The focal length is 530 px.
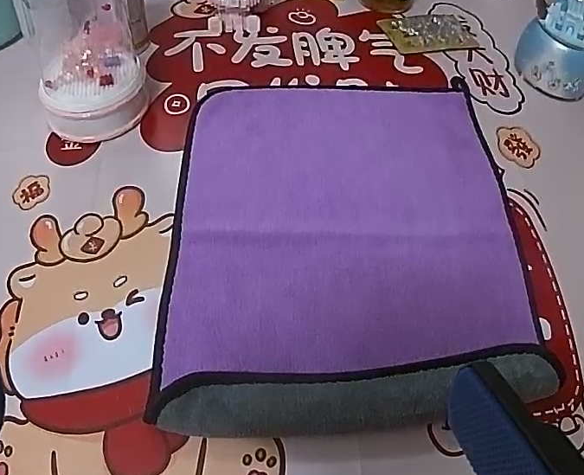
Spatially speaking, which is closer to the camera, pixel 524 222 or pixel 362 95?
pixel 524 222

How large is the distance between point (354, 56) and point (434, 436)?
0.410 m

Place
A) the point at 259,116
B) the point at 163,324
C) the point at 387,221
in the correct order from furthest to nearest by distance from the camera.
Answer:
1. the point at 259,116
2. the point at 387,221
3. the point at 163,324

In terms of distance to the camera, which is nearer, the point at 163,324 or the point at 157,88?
the point at 163,324

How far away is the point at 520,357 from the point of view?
1.172 ft

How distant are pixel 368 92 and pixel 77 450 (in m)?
0.423

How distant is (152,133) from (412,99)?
0.866 feet

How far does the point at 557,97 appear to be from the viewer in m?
0.559

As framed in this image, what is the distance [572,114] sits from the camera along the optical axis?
1.808ft

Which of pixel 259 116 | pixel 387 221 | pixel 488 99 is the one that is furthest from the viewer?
pixel 488 99

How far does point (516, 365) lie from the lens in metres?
0.353

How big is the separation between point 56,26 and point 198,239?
8.55 inches

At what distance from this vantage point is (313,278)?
402mm

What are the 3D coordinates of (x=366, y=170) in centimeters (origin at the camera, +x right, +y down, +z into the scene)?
(6.6, -5.8, 46.7)

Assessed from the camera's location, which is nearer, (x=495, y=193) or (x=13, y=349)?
(x=13, y=349)

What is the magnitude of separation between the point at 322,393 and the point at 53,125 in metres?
0.346

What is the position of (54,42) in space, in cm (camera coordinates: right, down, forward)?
(-20.2, -16.8, 40.5)

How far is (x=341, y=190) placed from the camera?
0.452m

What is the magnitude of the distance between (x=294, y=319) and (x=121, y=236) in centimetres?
15.5

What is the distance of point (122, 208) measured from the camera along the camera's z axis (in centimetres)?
42.9

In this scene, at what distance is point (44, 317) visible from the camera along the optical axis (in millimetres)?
366

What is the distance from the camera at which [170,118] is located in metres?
0.494

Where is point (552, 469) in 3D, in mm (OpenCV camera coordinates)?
(45, 39, 77)
